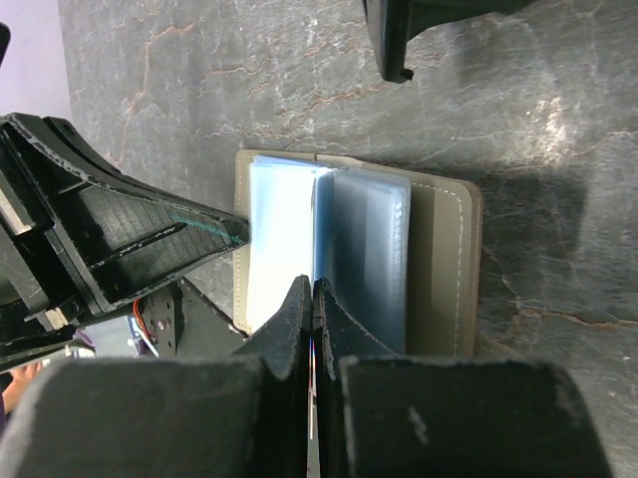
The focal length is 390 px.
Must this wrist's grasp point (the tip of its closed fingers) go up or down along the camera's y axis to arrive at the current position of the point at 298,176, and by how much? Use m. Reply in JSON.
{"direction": "up", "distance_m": 0.045}

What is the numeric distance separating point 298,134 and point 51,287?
5.39 inches

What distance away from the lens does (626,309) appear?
0.334 feet

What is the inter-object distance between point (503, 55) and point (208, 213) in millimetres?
151

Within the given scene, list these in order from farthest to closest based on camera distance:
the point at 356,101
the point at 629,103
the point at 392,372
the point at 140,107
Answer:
the point at 140,107, the point at 356,101, the point at 629,103, the point at 392,372

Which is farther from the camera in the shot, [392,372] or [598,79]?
[598,79]

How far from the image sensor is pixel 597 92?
9.8 cm

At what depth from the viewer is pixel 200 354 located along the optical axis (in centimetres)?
31.5

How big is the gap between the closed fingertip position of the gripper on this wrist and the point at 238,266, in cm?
10.5

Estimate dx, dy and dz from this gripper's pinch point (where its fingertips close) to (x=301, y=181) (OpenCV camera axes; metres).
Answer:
(-0.005, -0.042, 0.015)

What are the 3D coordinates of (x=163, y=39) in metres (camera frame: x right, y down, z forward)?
(-0.107, -0.140, 0.270)

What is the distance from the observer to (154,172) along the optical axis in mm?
327

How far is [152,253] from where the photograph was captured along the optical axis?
0.670 ft

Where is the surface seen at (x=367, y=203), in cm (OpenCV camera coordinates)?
(1.7, -1.3, 13.5)

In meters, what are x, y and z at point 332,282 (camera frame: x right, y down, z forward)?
(0.006, 0.017, 0.155)

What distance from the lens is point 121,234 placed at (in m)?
0.199

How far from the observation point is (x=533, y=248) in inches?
4.57

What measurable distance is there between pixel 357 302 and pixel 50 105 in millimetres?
588

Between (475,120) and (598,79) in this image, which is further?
(475,120)

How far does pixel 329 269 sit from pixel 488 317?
0.060 m

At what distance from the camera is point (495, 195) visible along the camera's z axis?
122 millimetres

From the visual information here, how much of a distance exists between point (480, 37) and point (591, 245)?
0.224 ft

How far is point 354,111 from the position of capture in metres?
0.157

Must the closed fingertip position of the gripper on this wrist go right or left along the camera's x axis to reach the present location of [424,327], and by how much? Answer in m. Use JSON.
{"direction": "right", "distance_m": 0.039}

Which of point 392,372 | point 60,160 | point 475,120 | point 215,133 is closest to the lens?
point 392,372

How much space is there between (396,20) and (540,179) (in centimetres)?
6.5
